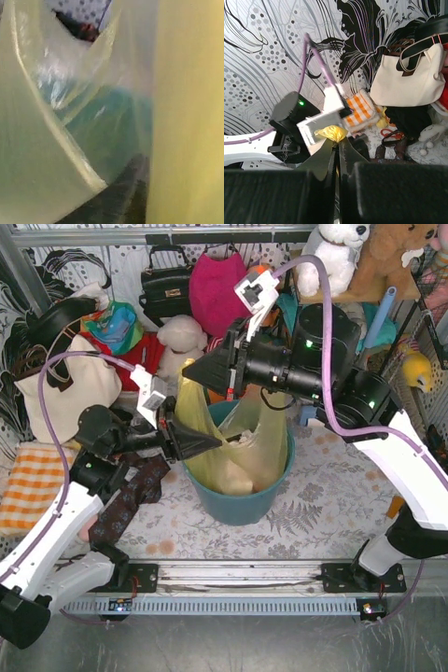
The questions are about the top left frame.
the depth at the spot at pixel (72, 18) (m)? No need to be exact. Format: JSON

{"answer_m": 0.88}

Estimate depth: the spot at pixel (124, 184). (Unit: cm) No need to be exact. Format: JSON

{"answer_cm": 11}

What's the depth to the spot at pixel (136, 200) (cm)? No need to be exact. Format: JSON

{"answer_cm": 10}

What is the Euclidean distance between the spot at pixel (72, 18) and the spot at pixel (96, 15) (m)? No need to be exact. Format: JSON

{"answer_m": 0.05}

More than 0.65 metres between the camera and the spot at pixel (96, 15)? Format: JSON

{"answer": true}

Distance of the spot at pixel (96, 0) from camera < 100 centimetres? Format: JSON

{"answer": true}

